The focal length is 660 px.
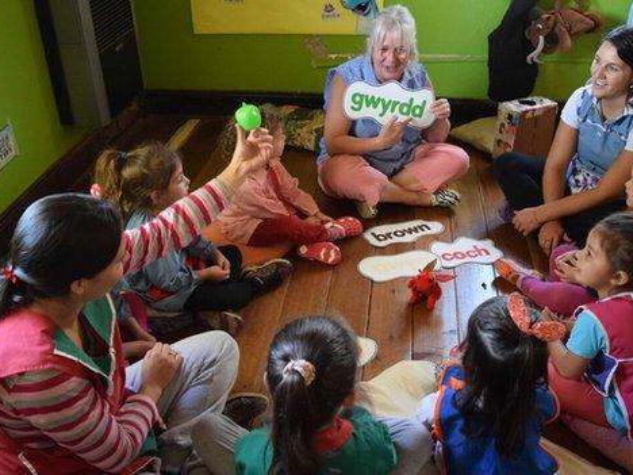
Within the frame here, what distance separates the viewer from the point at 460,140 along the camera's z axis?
10.0ft

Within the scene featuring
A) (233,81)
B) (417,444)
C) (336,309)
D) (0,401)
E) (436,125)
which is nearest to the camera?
(0,401)

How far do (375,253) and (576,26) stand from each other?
1424mm

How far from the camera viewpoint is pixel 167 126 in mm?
3303

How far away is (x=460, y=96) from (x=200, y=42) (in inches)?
50.2

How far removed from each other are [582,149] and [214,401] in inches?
59.3

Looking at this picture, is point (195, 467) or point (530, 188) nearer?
point (195, 467)

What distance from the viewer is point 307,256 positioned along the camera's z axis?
2.24 meters

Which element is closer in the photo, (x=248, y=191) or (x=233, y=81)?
(x=248, y=191)

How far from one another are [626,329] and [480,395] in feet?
1.40

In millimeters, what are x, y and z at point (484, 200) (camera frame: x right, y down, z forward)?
(665, -144, 2617)

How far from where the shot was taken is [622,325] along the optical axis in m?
1.43

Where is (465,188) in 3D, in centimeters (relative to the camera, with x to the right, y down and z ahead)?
(61, -20, 271)

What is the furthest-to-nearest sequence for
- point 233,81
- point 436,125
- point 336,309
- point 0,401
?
point 233,81, point 436,125, point 336,309, point 0,401

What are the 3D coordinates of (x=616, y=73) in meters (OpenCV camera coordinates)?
(0.90, -0.49, 1.99)

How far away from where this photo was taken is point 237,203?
87.0 inches

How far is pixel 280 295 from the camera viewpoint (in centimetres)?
208

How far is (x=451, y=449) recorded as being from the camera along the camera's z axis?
1.34 metres

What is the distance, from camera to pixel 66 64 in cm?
264

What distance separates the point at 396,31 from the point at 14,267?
5.36 ft

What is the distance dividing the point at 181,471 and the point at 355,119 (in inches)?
58.2

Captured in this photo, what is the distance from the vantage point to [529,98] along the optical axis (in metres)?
2.89

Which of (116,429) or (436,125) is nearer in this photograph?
(116,429)
